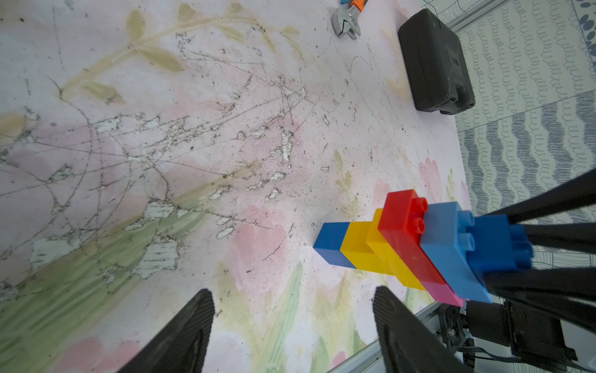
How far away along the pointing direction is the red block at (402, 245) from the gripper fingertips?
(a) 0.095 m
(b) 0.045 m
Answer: b
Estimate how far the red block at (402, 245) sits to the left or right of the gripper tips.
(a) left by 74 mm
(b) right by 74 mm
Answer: b
